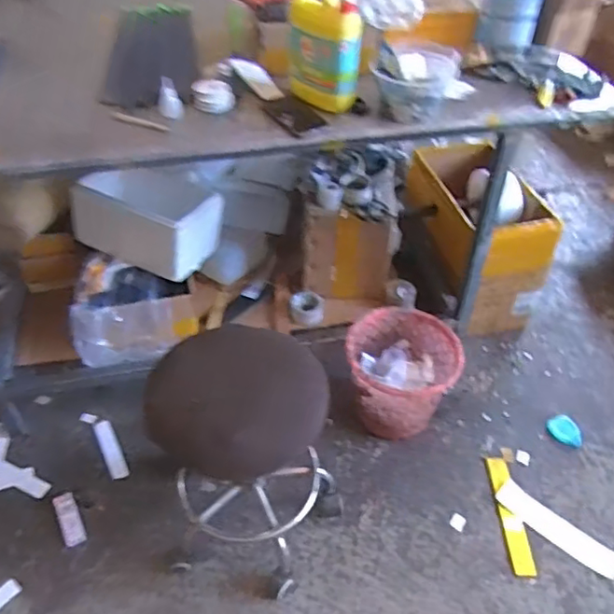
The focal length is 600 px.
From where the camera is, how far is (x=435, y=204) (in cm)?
173.3

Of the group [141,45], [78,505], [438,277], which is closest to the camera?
[141,45]

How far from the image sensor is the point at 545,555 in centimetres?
135.4

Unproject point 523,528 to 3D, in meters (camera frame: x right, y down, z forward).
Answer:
(0.498, 0.511, 1.387)

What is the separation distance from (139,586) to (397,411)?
702mm

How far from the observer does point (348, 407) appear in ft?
5.199

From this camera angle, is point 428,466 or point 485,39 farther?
point 428,466

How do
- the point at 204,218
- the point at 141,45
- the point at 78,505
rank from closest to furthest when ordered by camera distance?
the point at 141,45
the point at 78,505
the point at 204,218

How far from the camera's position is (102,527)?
1.409 meters

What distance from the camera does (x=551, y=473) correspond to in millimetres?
1516

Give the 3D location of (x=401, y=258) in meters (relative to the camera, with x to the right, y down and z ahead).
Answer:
(0.303, -0.157, 1.923)

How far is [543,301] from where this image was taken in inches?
75.48

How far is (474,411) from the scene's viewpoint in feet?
5.344

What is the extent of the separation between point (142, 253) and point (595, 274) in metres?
1.532

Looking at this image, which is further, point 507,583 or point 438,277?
point 438,277

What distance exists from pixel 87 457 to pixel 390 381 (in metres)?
0.780

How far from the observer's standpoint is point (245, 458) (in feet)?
3.377

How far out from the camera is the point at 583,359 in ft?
5.824

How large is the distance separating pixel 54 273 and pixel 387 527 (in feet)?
3.596

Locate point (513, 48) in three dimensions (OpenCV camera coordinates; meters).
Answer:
(0.453, -0.565, 1.317)

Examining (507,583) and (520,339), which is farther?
(520,339)

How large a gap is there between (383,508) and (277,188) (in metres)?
0.902

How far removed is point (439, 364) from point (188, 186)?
827 mm
